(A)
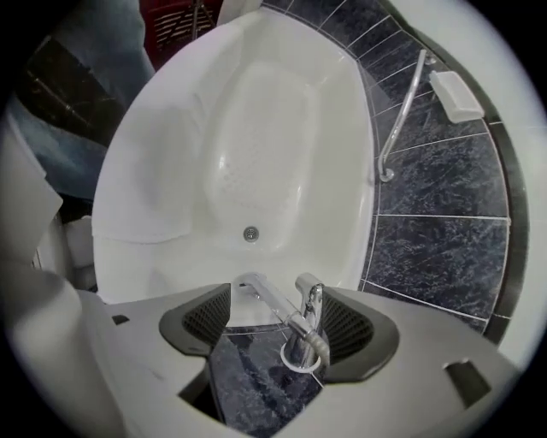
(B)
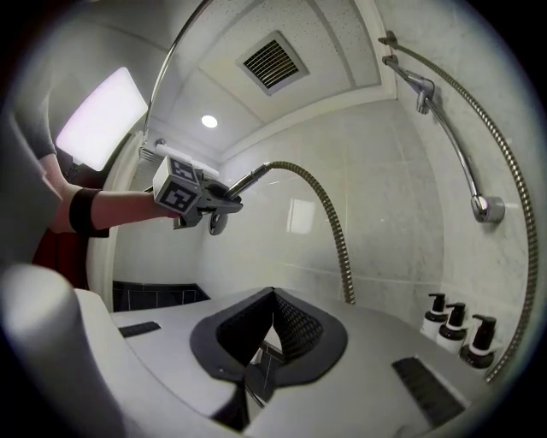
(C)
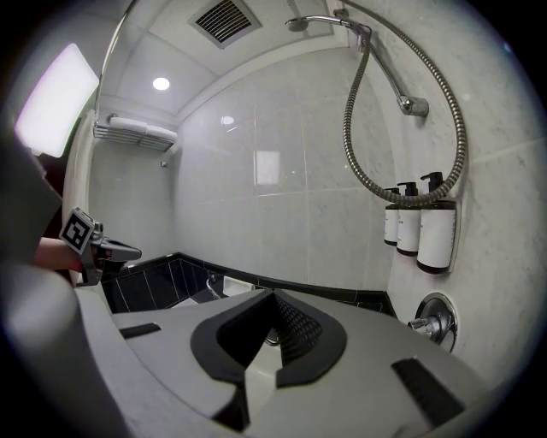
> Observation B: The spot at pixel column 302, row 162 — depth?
The estimated depth of the spot at pixel column 302, row 162 from the camera is 601 mm.
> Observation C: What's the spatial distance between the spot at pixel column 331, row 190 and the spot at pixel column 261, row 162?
The distance from the spot at pixel column 331, row 190 to the spot at pixel column 261, row 162 is 332 mm.
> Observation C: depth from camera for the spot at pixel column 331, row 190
The range from the camera to the spot at pixel column 331, row 190 is 453 mm.
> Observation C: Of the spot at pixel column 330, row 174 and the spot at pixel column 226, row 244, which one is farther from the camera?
Measured from the camera, the farther of the spot at pixel column 226, row 244 and the spot at pixel column 330, row 174 is the spot at pixel column 226, row 244.
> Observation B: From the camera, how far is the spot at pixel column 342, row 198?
From where the picture was taken, the spot at pixel column 342, row 198 is about 451 mm away.
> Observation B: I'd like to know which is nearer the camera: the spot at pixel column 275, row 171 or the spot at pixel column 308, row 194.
Of the spot at pixel column 275, row 171 and the spot at pixel column 308, row 194, the shallower in depth is the spot at pixel column 308, row 194.
